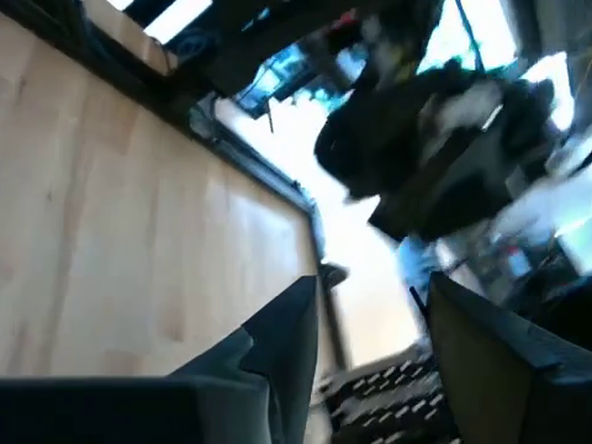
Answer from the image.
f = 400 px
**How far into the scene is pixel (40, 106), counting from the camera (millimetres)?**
Pixel (40, 106) appears at a camera distance of 464 millimetres.

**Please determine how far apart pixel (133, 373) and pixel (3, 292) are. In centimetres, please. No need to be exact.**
The estimated distance from pixel (3, 292) to pixel (133, 373) is 13 centimetres.

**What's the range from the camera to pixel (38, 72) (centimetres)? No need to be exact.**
From the viewpoint of this photo, pixel (38, 72) is 49 centimetres away.

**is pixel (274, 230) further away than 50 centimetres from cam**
yes

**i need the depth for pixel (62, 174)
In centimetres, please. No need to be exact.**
Along the camera's viewing axis, pixel (62, 174) is 44 centimetres out.

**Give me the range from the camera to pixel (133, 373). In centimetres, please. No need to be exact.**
In camera coordinates, pixel (133, 373) has a depth of 40 centimetres.

